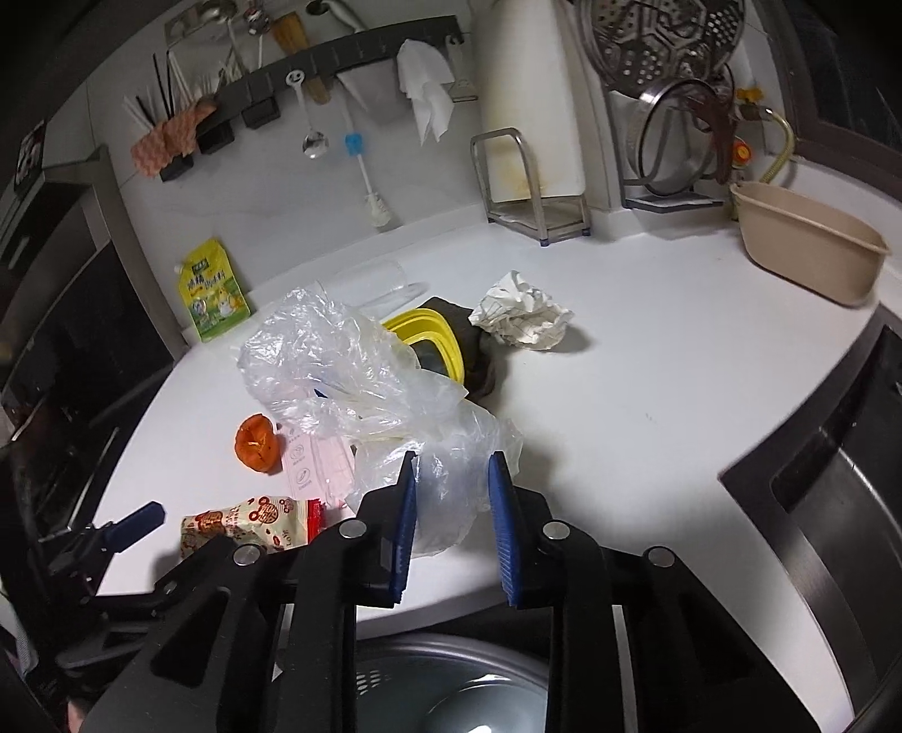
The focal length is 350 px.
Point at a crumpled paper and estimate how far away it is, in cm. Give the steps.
Pixel: (522, 319)
Edges: (486, 292), (557, 343)
Span in the image = sqrt((557 - 486)^2 + (343 - 292)^2) = 87 px
Actual span ≈ 6.1 cm
Distance from the camera = focal length * actual span / span in the image = 350 * 6.1 / 87 = 24.5 cm
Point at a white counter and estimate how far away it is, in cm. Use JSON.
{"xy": [649, 384], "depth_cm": 19.8}
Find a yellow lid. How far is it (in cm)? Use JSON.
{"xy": [434, 339], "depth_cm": 21.1}
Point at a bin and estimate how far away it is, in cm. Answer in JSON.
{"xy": [451, 683], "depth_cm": 15.6}
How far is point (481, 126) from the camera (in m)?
0.493
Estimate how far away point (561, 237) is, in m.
0.430
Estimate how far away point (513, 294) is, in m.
0.227
